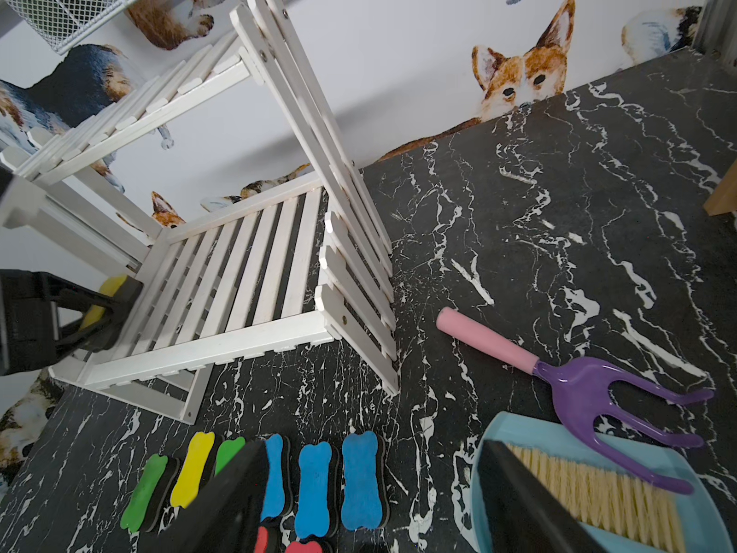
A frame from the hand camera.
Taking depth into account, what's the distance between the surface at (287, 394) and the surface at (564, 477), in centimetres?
29.5

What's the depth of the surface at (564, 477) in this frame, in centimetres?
23.1

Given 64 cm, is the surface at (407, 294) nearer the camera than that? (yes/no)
yes

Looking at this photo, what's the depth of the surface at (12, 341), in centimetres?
22.9

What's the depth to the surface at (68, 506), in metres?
0.429

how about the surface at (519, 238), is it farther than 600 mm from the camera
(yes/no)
no

